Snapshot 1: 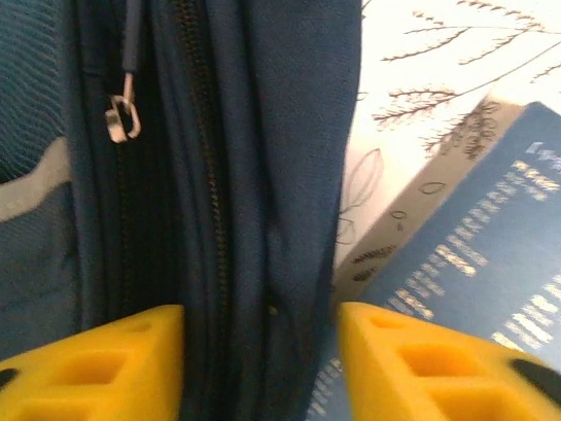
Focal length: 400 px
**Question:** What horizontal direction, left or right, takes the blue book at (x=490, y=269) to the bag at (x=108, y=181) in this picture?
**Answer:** Left

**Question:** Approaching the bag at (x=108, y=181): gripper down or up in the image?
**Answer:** Up

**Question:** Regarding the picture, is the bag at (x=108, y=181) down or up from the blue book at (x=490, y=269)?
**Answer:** Up

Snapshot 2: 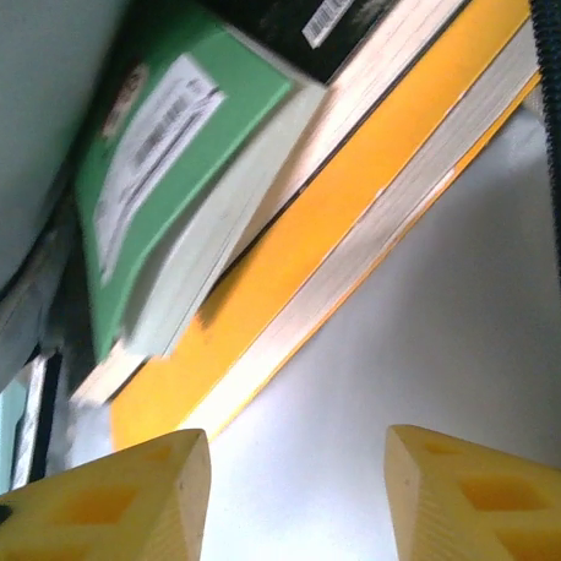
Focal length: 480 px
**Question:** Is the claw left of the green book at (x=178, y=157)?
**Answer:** No

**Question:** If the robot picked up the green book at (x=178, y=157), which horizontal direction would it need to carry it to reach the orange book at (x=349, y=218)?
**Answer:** Right

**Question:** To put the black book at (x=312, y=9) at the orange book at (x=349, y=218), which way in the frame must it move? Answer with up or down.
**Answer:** Down

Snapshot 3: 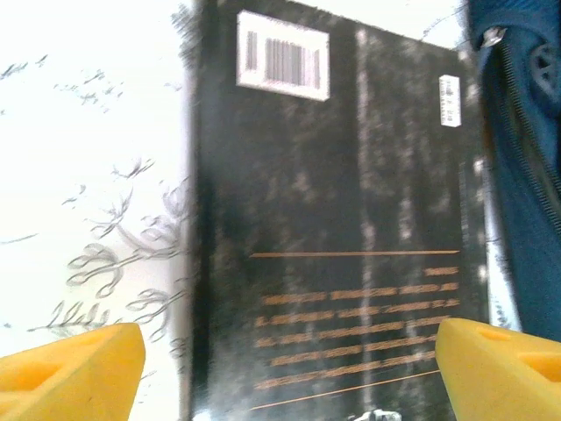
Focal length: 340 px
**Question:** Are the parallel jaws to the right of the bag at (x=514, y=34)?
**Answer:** No

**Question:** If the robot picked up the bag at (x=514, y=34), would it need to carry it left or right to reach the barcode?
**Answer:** Left

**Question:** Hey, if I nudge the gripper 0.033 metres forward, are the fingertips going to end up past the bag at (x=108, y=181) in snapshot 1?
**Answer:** Yes

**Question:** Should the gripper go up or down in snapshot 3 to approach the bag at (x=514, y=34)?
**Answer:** Up

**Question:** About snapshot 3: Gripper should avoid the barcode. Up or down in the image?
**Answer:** Down

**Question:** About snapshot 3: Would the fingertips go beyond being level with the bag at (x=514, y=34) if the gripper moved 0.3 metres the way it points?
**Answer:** Yes

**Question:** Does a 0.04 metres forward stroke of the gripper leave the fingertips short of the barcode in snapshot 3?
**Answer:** Yes

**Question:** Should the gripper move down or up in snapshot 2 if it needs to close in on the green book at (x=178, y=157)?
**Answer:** Up

